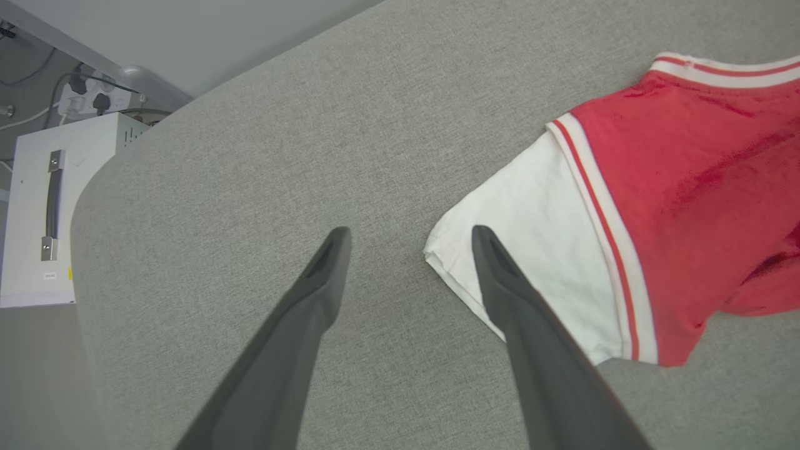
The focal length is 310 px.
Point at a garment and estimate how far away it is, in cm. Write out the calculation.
Pixel: (679, 147)
Opposite edges: (612, 94), (612, 356)
Size in pixels = 356 - 94 = 262 px
Actual size ≈ 16.9 cm
Depth = focal length · actual size / size in pixels = 310 · 16.9 / 262 = 20.0 cm
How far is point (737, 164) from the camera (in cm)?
17.8
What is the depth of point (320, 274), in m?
0.083
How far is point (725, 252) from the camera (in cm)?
17.2
